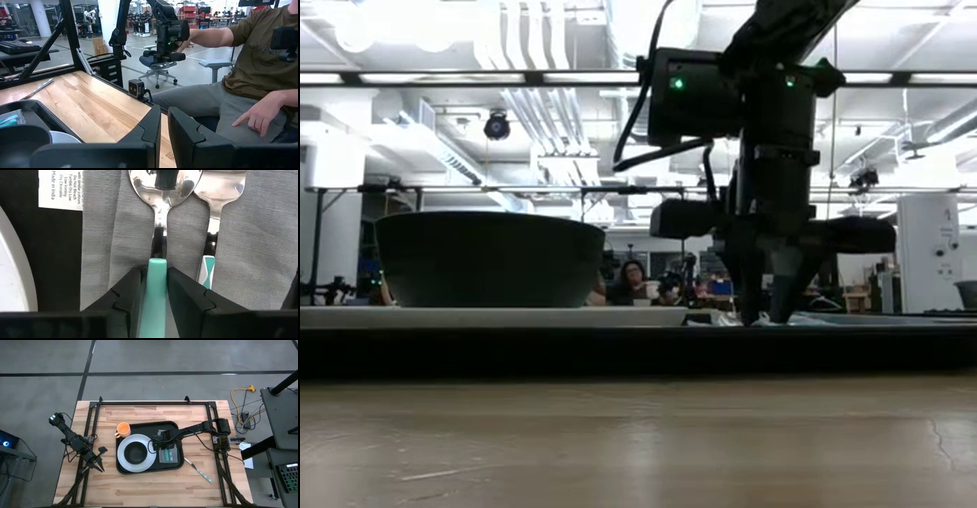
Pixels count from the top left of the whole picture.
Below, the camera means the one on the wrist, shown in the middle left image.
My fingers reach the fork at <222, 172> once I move 3.3 centimetres to the right, 6.0 centimetres up and 0.4 centimetres forward.
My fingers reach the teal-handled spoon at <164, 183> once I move 0.2 centimetres to the right, 5.4 centimetres up and 0.3 centimetres forward.
